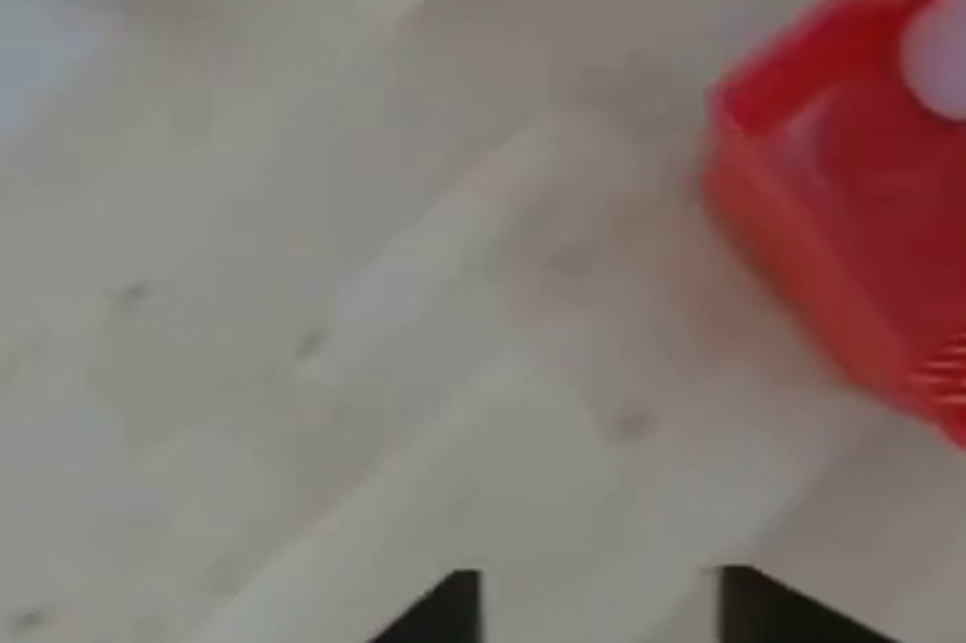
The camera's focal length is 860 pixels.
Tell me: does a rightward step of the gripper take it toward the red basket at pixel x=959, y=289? yes
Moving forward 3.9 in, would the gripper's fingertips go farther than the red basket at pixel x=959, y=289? no
